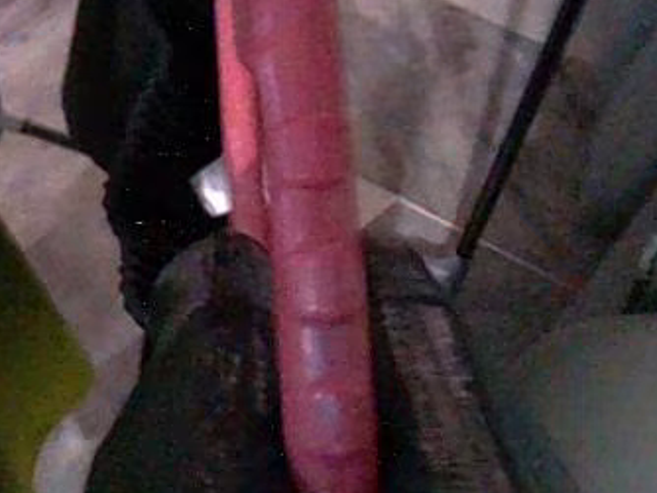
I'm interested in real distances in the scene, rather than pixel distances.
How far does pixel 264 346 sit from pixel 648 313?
44.8 cm

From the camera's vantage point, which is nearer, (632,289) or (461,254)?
(632,289)

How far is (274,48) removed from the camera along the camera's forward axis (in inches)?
2.38

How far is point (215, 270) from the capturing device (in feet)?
0.246

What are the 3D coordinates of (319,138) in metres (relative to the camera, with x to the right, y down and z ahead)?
(-0.001, -0.008, 0.061)

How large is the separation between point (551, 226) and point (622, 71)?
211mm

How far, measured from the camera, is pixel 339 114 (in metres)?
0.062

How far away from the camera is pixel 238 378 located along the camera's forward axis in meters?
0.063

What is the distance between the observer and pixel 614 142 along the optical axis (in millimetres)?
826

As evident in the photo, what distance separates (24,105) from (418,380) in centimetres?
101.6

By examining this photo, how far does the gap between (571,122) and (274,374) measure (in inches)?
41.77

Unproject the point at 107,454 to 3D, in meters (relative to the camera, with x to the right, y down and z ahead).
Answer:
(-0.017, 0.016, 0.060)

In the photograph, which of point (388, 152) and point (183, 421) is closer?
point (183, 421)

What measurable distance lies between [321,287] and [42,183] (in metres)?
0.942

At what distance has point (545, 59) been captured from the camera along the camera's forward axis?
768mm

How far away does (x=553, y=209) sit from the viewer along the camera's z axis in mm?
1009

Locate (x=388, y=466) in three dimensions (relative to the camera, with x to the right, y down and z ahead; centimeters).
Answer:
(0.4, 1.6, 6.1)

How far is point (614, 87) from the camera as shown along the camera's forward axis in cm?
87.6

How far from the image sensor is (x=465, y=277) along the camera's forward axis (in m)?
0.957

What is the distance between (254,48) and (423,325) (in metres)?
0.027

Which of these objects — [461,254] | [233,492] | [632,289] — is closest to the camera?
[233,492]

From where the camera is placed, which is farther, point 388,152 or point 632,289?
point 388,152

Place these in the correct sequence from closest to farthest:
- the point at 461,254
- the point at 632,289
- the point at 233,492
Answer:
the point at 233,492, the point at 632,289, the point at 461,254
